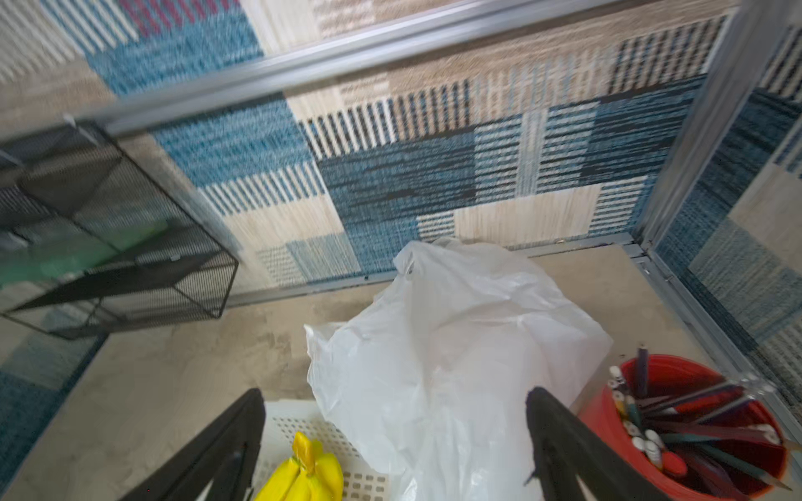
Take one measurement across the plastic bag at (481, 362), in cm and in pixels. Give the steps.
Physical size: about 30.3 cm
Edge pixels: (363, 458), (563, 296)
Size in pixels = sqrt((563 - 363)^2 + (458 - 296)^2) = 257 px
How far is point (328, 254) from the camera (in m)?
0.598
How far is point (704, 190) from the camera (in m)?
0.426
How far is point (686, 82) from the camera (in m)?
0.389
